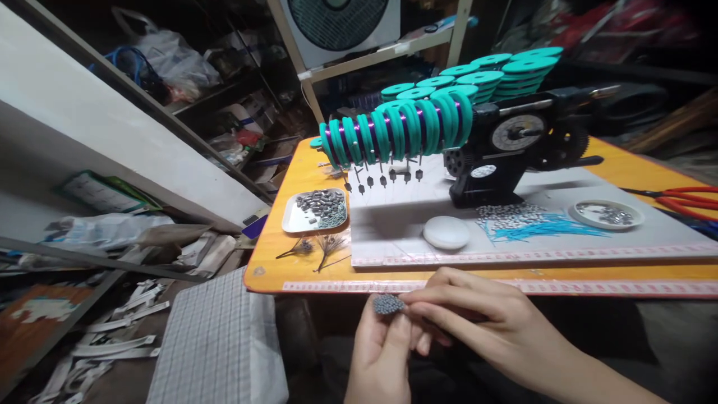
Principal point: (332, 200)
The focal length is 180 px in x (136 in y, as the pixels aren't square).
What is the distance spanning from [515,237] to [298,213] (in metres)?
0.359

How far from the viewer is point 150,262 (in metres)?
0.761

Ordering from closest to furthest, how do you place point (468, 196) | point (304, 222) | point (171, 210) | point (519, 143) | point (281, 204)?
1. point (519, 143)
2. point (468, 196)
3. point (304, 222)
4. point (281, 204)
5. point (171, 210)

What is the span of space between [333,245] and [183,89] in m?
1.051

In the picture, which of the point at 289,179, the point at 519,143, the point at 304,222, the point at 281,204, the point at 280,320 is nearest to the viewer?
the point at 519,143

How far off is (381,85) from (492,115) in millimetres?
816

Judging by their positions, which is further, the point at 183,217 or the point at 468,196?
the point at 183,217

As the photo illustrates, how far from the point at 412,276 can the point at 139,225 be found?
103.2cm

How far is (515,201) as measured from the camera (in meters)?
0.271

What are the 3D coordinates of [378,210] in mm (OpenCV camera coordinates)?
(83, 25, 326)

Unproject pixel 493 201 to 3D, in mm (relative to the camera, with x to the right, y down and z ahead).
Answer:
(251, 2, 278)

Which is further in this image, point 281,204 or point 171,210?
point 171,210

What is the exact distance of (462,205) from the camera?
11.43 inches

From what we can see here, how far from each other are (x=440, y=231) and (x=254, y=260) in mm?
321

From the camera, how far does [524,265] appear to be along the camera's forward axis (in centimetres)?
21.6

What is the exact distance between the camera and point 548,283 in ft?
0.685

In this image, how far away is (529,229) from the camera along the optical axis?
24.1cm

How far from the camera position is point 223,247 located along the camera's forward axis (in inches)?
37.43

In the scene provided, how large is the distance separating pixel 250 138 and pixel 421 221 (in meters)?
1.245

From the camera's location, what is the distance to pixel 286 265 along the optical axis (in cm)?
30.9

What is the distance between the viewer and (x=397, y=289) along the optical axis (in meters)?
0.240

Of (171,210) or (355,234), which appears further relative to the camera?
(171,210)

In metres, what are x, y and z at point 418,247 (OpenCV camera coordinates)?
(0.126, 0.090, 0.261)
